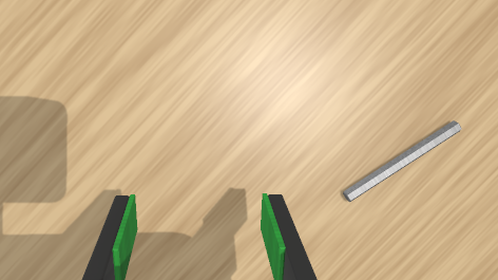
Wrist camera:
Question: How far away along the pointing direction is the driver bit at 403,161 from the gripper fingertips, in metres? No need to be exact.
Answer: 0.03 m

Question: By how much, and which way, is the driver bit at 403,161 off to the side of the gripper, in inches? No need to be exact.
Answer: 3 in to the right

